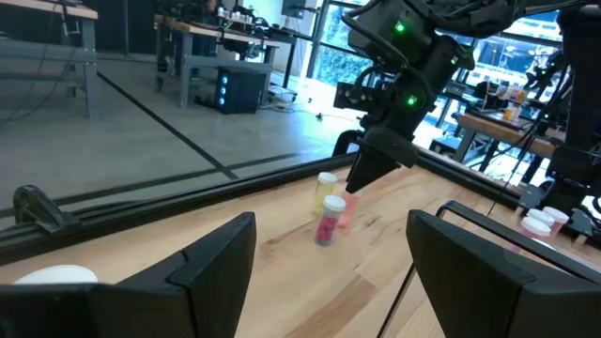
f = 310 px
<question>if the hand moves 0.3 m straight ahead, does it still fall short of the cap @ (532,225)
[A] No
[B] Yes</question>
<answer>A</answer>
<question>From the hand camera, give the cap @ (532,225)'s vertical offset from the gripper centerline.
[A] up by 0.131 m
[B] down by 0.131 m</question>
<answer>B</answer>
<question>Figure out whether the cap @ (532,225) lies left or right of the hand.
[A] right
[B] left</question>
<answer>A</answer>
